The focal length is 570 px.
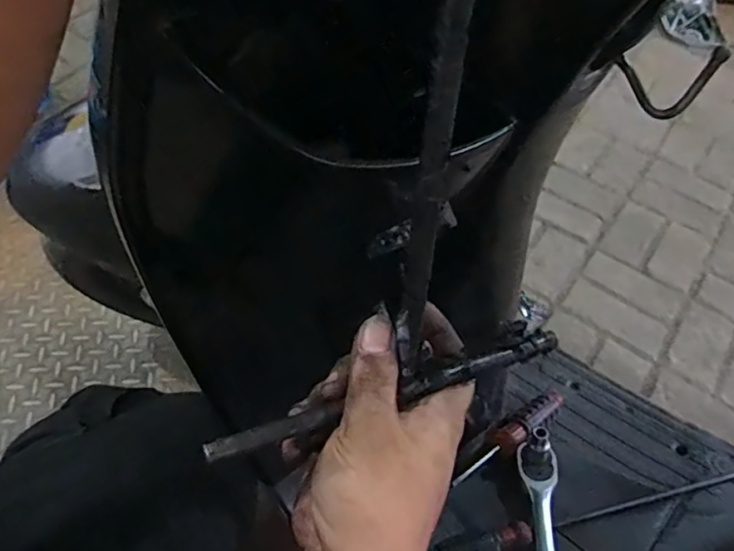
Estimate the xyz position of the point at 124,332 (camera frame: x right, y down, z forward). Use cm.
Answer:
(-43.5, 10.4, 99.5)

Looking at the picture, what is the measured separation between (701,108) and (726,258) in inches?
22.36

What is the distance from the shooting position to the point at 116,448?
52.1 centimetres

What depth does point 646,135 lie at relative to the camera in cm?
154.8

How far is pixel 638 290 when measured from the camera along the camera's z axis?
121.9 cm

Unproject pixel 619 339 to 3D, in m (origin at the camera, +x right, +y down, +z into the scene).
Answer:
(0.477, 0.124, 1.093)

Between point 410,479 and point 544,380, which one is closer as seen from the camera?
point 410,479

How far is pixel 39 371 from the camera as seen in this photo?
931 millimetres

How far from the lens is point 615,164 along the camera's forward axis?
57.75 inches

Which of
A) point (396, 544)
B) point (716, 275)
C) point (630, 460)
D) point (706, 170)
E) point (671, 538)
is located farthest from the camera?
point (706, 170)

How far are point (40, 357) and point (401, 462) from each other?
2.981 ft

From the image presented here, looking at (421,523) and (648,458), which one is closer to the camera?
(421,523)

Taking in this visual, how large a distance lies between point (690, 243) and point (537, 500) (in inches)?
39.00

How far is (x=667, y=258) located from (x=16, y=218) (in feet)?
4.531

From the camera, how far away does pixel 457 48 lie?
18.9 centimetres

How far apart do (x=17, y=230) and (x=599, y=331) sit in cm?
116.5

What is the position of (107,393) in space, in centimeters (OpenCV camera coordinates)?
(-29.5, 13.5, 62.6)

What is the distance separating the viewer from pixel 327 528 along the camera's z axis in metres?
0.244

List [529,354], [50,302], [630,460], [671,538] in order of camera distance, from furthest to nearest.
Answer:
[50,302], [630,460], [671,538], [529,354]

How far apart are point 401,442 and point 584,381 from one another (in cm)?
50.3

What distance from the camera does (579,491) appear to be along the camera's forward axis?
1.912ft

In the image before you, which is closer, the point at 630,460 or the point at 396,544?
the point at 396,544

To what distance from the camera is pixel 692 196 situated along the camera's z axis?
4.690 feet
